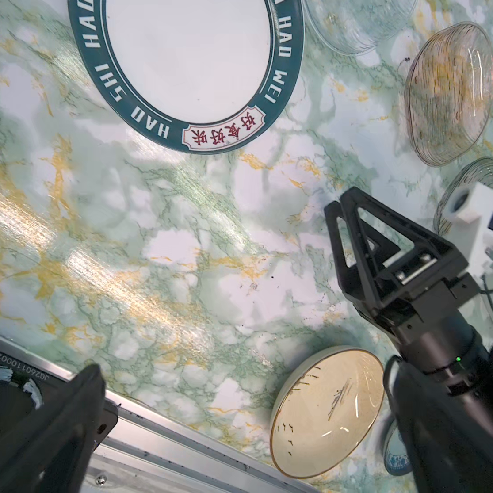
(1) To reach the blue-white plate seen at 189,33, which is stationary, would the cream plate seen at 333,392 move closer to the camera or farther from the camera?
A. farther
B. closer
Solution: B
(2) Choose up or down. In the frame, which way is the blue-white plate seen at 189,33 from the cream plate seen at 333,392?
A. down
B. up
Solution: B
(3) Which side of the frame should the cream plate seen at 333,392 be slid toward to align with the gripper?
A. left
B. right
Solution: A
